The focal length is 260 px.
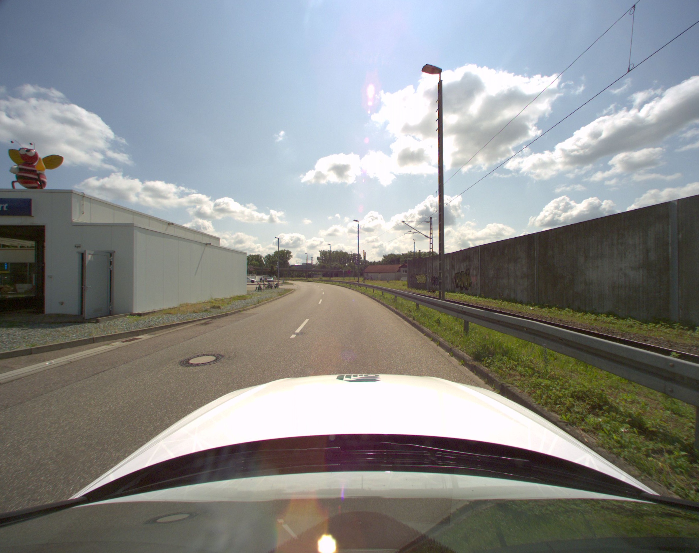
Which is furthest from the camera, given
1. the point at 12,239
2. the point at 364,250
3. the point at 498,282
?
the point at 364,250

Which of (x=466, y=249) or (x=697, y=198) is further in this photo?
(x=466, y=249)

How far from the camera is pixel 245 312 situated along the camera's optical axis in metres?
12.2

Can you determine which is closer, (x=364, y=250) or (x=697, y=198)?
(x=697, y=198)

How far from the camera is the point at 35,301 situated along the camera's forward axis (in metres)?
12.7

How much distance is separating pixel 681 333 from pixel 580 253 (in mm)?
5158

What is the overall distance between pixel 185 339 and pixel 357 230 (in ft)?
115

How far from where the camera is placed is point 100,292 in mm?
9000

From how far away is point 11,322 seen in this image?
7937mm

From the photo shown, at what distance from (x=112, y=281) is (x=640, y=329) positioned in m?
17.8

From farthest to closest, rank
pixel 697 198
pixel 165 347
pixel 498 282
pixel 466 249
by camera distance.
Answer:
pixel 466 249
pixel 498 282
pixel 697 198
pixel 165 347

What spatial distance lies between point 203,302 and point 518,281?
18.0 metres

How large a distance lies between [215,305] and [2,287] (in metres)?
10.2

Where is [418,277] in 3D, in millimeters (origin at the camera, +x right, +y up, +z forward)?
(8544, -408, 34846)

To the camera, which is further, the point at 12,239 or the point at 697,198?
the point at 12,239

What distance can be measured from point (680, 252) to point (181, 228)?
22259 millimetres

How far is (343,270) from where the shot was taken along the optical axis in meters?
45.9

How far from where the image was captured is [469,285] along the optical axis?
74.0 feet

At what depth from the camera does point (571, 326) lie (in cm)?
870

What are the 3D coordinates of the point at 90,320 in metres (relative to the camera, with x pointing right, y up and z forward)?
(-8.45, -1.42, 8.36)

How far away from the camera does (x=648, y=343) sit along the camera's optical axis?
20.0ft

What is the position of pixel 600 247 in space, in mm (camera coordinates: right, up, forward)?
(10310, 1127, 10953)

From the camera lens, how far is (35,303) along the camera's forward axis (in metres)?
12.7
